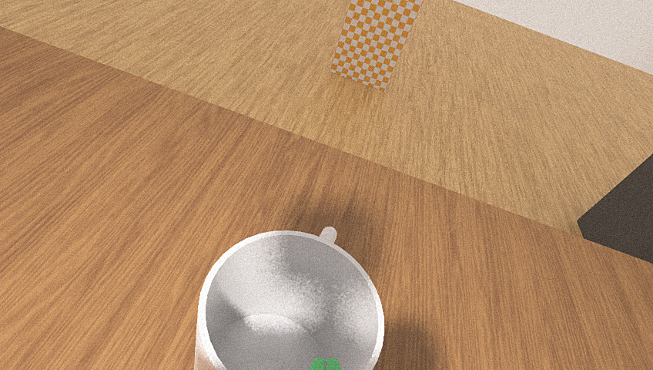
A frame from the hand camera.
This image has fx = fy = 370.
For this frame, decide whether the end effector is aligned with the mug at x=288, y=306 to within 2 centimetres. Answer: Nope.
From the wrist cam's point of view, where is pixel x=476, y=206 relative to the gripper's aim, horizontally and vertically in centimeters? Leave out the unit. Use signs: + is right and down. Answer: (17.0, -2.3)
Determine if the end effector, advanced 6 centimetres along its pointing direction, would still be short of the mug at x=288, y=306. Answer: Yep.
